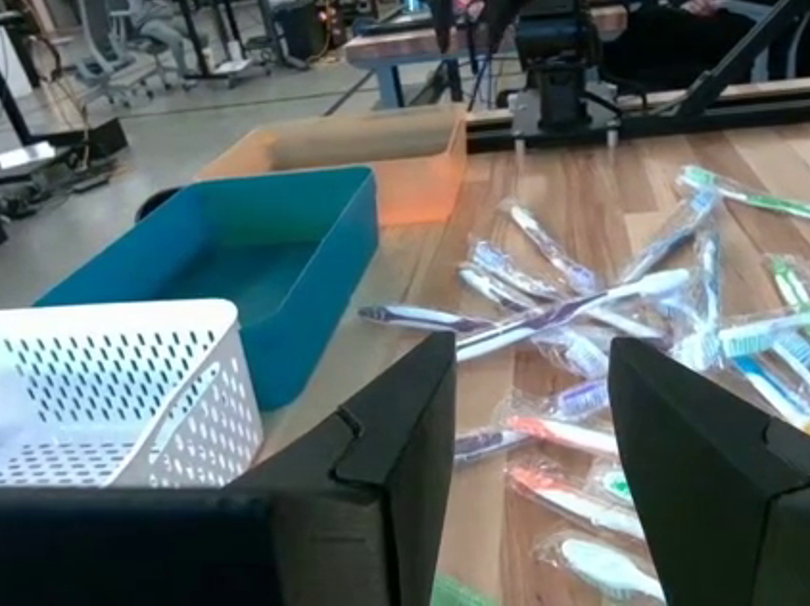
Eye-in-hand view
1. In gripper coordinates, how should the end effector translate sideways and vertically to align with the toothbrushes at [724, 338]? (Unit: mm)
right by 127 millimetres; down by 102 millimetres
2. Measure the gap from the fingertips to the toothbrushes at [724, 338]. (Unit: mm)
272 millimetres
